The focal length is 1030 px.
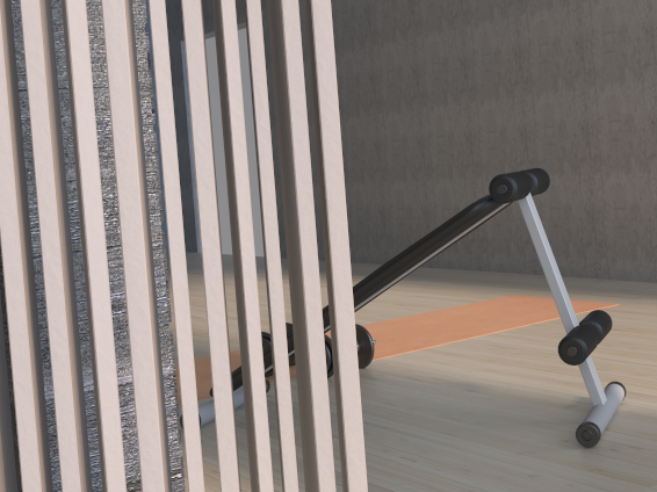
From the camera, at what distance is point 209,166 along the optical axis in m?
0.77

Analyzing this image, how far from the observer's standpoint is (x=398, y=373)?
12.8 feet

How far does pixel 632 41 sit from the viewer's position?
220 inches

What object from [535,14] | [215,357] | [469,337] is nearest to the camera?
[215,357]

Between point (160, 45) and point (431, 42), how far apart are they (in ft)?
21.0

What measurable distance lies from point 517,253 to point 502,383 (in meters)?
3.02

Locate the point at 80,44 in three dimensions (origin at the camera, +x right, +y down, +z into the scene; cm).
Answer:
(-17, -14, 71)

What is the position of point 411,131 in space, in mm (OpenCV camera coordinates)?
(588, -810, 7236)

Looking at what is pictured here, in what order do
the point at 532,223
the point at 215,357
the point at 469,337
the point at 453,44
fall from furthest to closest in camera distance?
the point at 453,44 > the point at 469,337 > the point at 532,223 > the point at 215,357

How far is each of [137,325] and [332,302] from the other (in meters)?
0.18

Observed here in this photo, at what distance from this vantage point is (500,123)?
6.50 metres

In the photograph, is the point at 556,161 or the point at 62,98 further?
the point at 556,161

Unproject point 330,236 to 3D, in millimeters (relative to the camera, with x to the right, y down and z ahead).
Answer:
(2, -8, 837)

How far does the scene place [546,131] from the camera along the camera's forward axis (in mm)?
6189

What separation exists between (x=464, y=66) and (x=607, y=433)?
419 centimetres

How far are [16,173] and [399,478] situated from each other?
210cm

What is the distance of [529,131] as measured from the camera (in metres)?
6.30

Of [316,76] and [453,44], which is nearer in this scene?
[316,76]

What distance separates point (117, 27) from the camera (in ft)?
2.37

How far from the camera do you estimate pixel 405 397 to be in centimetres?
351

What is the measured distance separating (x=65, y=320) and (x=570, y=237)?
566 cm

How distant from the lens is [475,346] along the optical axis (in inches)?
169

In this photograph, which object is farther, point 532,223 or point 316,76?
point 532,223
